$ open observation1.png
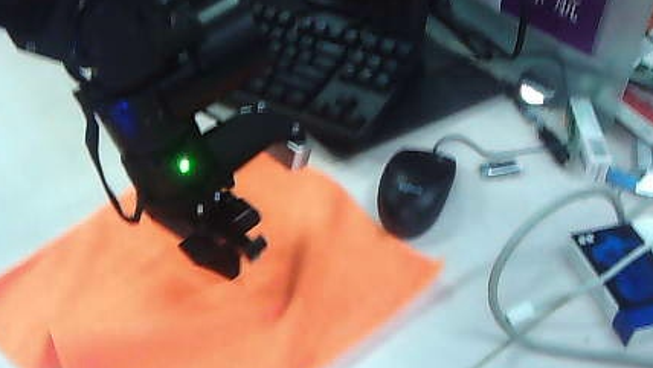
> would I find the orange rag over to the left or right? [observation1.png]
Left
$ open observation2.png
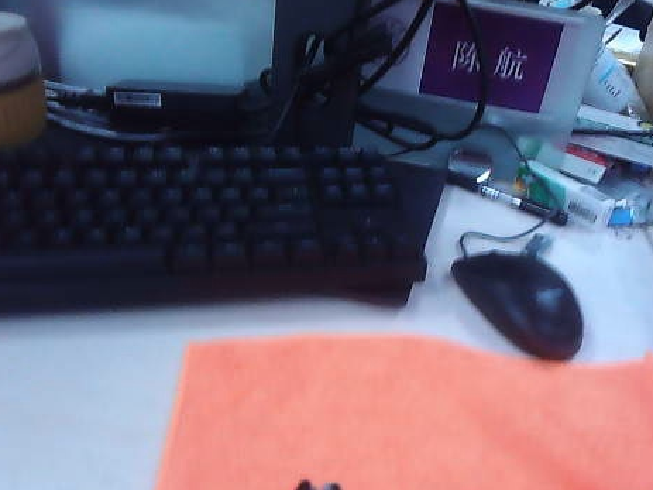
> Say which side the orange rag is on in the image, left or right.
Right
